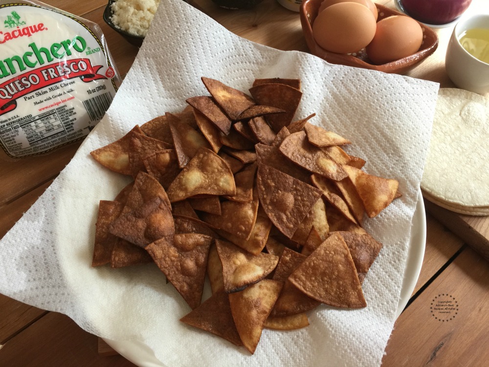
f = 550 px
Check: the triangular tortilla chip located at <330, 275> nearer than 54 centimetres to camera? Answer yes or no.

Yes.

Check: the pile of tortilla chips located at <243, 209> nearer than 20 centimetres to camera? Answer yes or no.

No.

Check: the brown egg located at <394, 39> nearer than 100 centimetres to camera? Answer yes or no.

Yes.

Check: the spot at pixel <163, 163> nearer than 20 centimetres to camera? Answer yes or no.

No.

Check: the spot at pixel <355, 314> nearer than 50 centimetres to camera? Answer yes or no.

Yes.

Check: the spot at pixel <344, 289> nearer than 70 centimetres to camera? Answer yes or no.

Yes.

